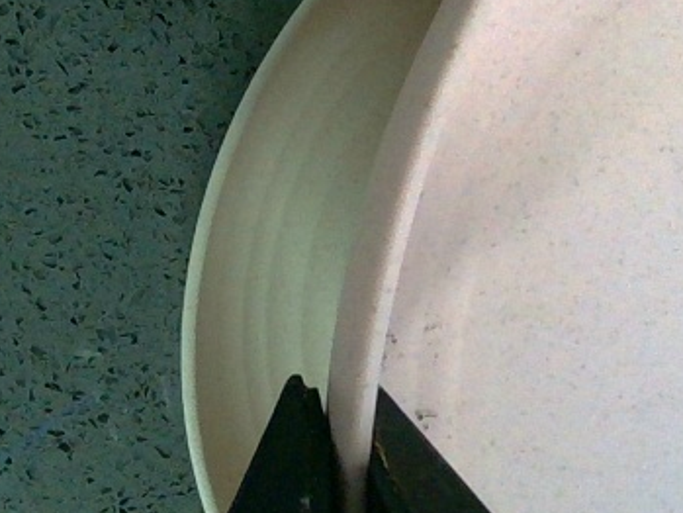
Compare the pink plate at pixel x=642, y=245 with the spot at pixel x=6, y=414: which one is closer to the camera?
the pink plate at pixel x=642, y=245
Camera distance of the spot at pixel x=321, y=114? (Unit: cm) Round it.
around 15 centimetres
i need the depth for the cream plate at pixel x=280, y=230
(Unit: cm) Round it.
around 16 centimetres
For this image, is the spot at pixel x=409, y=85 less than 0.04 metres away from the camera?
no
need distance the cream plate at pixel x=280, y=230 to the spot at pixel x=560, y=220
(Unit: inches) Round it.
around 2 inches
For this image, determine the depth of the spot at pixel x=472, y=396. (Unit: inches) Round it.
around 5 inches
